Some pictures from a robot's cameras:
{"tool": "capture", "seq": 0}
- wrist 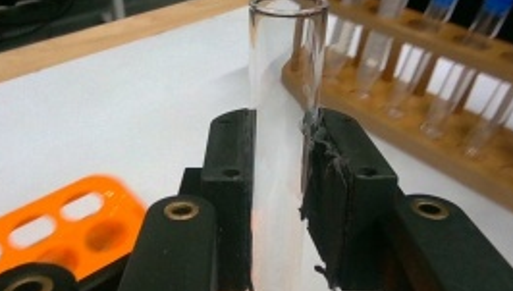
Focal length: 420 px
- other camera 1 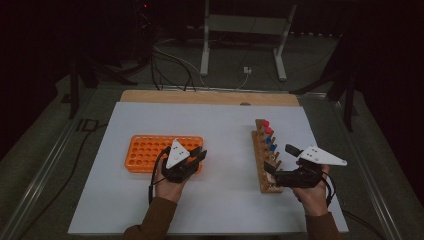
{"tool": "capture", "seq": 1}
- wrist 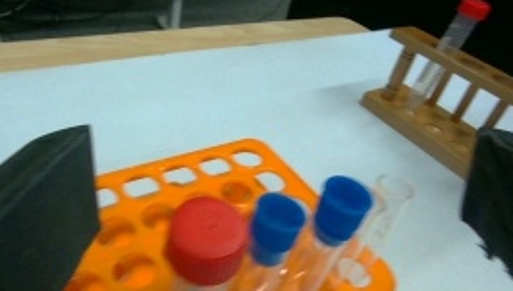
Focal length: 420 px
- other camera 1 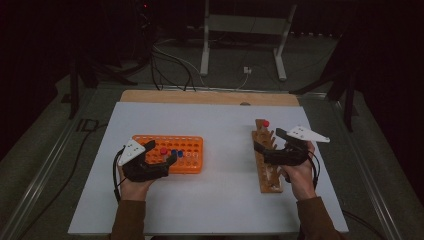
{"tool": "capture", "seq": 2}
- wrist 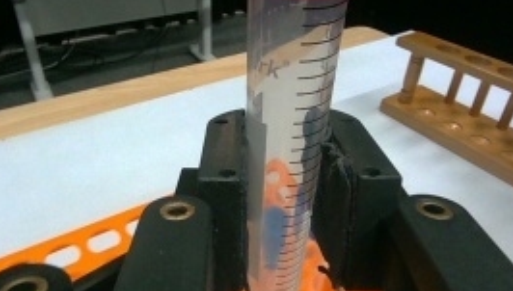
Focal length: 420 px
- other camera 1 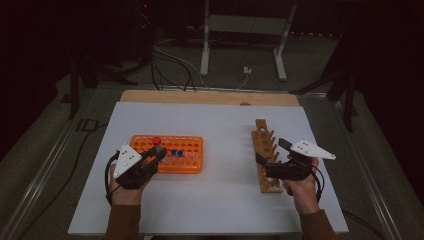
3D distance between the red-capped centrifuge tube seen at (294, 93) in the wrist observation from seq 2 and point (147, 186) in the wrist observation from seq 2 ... 0.30 metres
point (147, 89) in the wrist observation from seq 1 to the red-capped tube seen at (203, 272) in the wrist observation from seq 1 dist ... 0.30 metres
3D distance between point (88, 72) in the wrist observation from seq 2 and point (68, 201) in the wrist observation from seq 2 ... 1.66 metres
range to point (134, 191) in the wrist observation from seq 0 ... 0.26 metres
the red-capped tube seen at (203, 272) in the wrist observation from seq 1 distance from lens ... 0.10 metres
